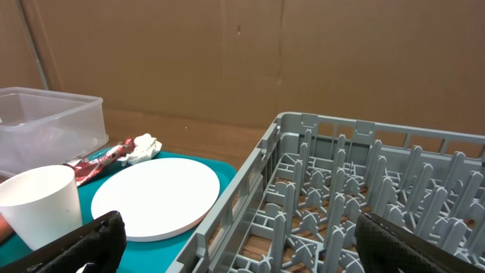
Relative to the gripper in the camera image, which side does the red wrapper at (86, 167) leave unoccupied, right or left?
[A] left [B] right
[B]
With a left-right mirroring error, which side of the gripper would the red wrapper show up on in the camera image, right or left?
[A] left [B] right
[B]
